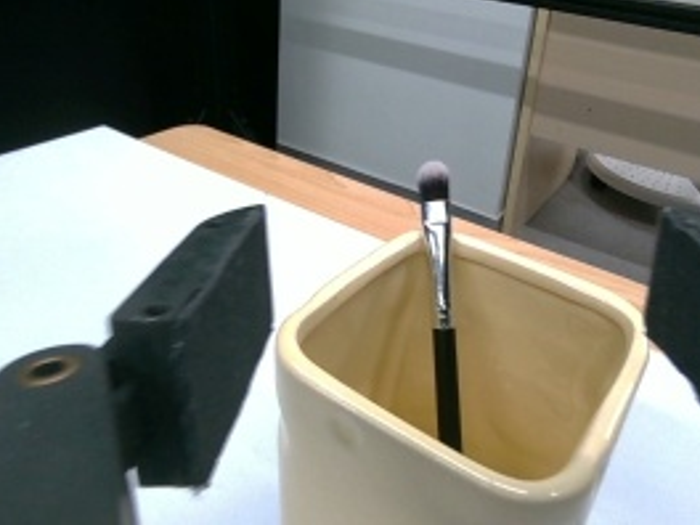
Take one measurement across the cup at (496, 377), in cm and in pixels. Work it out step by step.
Physical size ≈ 8.5 cm
Opposite edges: (279, 377), (637, 377)
Apparent size = 637 - 279 = 358 px
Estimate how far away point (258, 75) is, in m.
1.462
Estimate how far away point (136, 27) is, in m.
1.341
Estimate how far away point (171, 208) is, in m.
0.410
